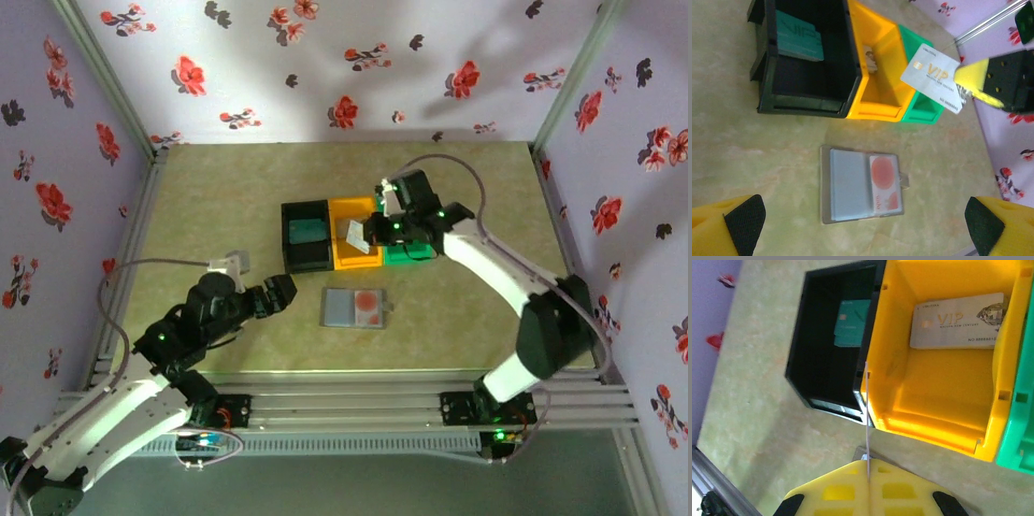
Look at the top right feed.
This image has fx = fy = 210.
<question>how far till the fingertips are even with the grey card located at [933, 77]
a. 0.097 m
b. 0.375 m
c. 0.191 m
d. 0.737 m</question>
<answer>c.</answer>
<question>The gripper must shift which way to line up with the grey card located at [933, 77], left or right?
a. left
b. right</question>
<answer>b.</answer>
